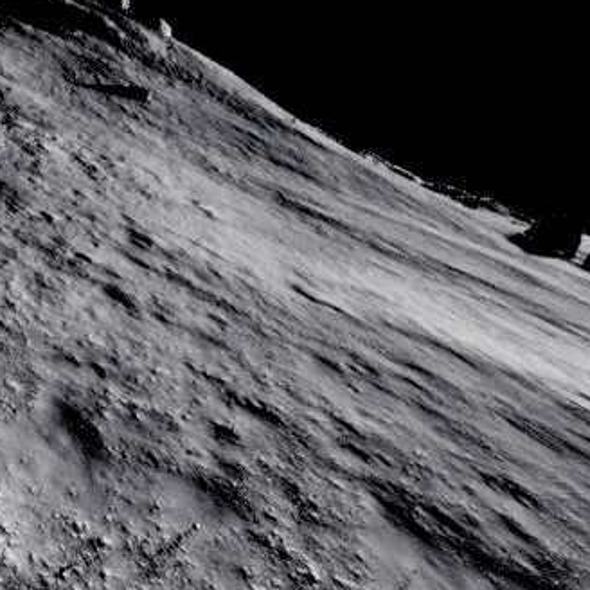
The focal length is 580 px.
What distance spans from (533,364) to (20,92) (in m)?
28.4

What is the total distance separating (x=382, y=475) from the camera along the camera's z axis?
808 centimetres

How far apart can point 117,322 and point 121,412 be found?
2.61m

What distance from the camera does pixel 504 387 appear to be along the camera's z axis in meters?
14.5

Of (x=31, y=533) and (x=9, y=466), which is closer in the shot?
(x=31, y=533)

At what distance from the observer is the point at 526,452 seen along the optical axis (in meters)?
11.1

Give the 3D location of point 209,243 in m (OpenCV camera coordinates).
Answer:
(-2.65, -1.55, 17.19)

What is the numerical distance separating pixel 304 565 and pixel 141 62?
6367 cm

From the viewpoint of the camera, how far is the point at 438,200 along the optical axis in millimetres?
78689

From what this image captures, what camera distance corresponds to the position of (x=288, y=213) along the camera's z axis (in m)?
30.1

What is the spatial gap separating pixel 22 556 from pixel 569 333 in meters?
26.8

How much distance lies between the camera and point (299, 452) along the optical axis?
25.2ft

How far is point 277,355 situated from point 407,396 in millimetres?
2616

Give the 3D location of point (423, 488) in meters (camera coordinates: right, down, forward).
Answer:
(1.66, 2.62, 8.26)

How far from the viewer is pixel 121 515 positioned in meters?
5.25

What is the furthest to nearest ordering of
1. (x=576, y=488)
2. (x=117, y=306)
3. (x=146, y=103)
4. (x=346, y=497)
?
1. (x=146, y=103)
2. (x=576, y=488)
3. (x=117, y=306)
4. (x=346, y=497)

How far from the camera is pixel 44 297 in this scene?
8.74 m

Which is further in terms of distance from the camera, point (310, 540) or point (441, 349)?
point (441, 349)

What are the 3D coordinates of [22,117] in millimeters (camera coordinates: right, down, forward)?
(-12419, -8101, 24430)

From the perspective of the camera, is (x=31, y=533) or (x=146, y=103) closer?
(x=31, y=533)

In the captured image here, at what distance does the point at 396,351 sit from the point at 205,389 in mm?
6733

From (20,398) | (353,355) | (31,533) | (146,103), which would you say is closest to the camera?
(31,533)

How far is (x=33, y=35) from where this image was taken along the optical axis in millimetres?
47828
